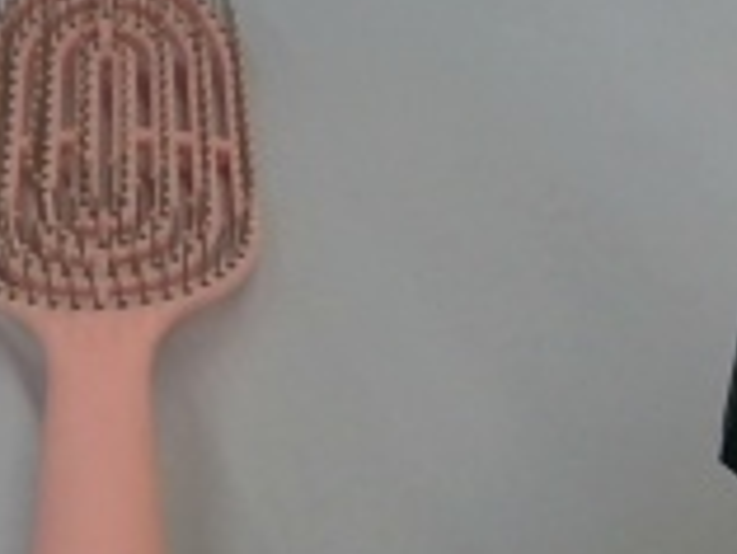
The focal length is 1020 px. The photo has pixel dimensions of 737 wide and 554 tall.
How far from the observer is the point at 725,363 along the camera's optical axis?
246 millimetres

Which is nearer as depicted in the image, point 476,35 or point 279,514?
point 279,514

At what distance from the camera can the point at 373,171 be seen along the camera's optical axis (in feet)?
0.882

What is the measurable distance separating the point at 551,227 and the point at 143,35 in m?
0.116

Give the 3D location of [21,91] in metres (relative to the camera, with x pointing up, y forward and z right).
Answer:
(0.047, 0.252, -0.088)

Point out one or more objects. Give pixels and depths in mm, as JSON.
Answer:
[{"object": "pink hairbrush", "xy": [91, 171], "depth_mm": 240}]

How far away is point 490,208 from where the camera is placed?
0.266m

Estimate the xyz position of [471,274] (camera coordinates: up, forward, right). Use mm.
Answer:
(0, 253, 24)

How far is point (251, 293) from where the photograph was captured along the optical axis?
24.1 centimetres

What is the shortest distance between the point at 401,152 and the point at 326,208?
2.9cm

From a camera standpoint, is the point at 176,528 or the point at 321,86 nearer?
the point at 176,528

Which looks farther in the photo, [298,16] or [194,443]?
[298,16]

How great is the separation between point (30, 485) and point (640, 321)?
0.146 meters

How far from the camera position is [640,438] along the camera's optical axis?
0.758 feet

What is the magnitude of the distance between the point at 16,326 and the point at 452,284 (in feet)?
0.339

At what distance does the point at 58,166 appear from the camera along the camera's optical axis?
0.240 metres

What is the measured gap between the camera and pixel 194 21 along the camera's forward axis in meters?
0.273

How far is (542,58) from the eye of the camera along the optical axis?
30.4 cm
